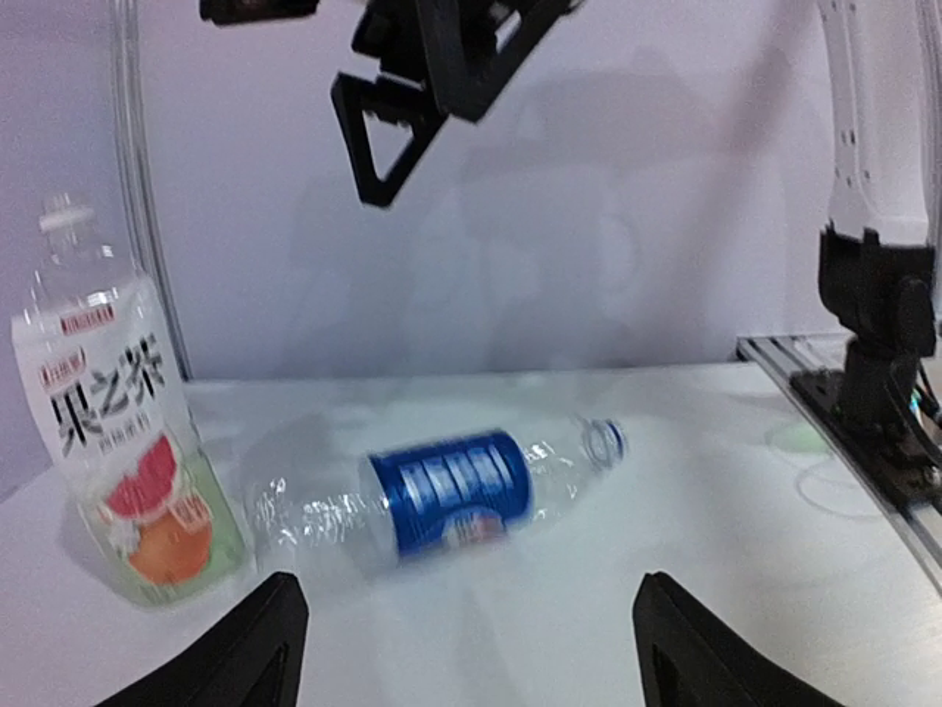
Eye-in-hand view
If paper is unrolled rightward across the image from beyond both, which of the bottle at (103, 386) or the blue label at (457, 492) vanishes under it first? the bottle
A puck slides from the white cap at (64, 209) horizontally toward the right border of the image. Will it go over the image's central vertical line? yes
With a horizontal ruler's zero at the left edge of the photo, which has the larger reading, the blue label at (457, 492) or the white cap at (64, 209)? the blue label
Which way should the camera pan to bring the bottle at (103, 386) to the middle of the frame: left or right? left
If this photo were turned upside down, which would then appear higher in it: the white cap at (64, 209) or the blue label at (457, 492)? the blue label
